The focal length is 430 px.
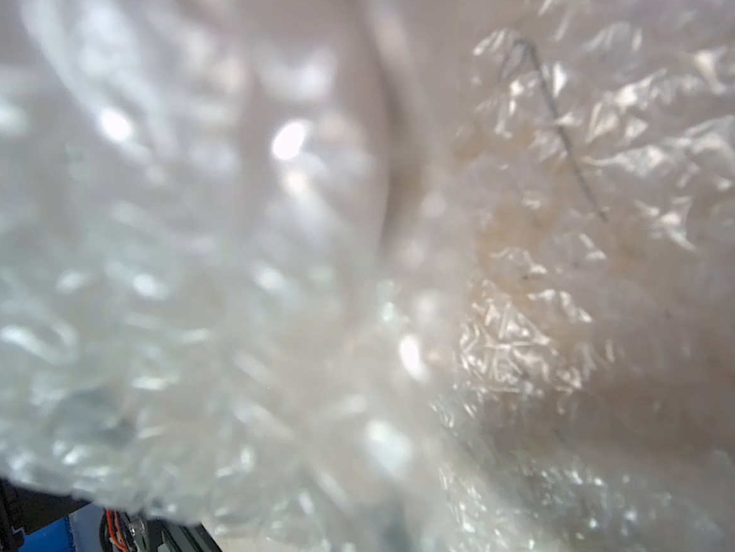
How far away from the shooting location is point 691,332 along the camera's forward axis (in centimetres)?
6.7

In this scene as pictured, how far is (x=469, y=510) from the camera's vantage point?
10.6 cm

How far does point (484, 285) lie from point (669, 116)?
0.042 metres

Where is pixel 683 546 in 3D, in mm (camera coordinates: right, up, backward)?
(56, -45, -73)

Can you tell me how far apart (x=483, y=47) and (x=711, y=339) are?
0.062 metres

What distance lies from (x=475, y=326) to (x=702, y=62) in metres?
0.058

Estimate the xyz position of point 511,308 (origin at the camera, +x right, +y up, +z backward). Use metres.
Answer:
(0.030, -0.006, -0.089)

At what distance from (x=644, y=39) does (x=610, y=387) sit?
0.179 ft

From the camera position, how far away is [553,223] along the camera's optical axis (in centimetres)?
7.9

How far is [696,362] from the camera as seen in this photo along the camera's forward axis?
67 millimetres

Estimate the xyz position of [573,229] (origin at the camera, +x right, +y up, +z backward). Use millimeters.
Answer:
(38, 8, -77)

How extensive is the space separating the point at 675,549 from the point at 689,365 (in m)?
0.033

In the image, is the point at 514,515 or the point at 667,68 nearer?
the point at 667,68

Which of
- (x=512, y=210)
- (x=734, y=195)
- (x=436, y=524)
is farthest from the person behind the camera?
(x=436, y=524)

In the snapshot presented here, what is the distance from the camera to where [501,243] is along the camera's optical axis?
87 mm

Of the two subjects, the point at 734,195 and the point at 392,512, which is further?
the point at 392,512

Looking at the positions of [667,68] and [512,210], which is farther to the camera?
[512,210]

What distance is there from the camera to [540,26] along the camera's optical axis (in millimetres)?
75

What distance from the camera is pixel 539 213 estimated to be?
0.265 feet

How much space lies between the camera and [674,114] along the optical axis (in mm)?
64

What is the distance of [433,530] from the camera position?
115 millimetres

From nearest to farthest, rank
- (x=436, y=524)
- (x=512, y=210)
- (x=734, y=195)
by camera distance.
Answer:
(x=734, y=195), (x=512, y=210), (x=436, y=524)

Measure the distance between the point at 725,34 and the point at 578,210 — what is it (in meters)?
0.029
